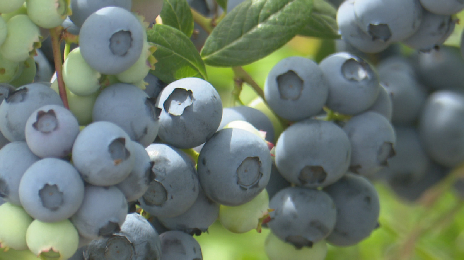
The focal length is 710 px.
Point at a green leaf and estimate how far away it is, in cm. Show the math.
Location: (174, 55)
Opposite edges: (153, 25), (205, 79)
Size in the image = sqrt((205 - 153)^2 + (79 - 25)^2) = 75 px
Real size: about 1.9 cm
Distance from the camera = focal length * real size / size in the image = 710 * 1.9 / 75 = 18.0 cm
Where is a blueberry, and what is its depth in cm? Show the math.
Location: (234, 166)
Opposite edges: (218, 202), (248, 132)
Size in the image = sqrt((248 - 218)^2 + (202 - 132)^2) = 76 px
Real size: about 1.6 cm
Distance from the camera = focal length * real size / size in the image = 710 * 1.6 / 76 = 14.9 cm
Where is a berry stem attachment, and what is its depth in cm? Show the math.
Location: (58, 63)
Opposite edges: (55, 27), (65, 107)
Size in the image = sqrt((65 - 55)^2 + (107 - 27)^2) = 81 px
Real size: about 1.5 cm
Distance from the camera = focal length * real size / size in the image = 710 * 1.5 / 81 = 13.1 cm
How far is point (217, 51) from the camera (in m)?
0.20
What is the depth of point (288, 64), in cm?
18.8
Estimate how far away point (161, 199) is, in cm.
15.3
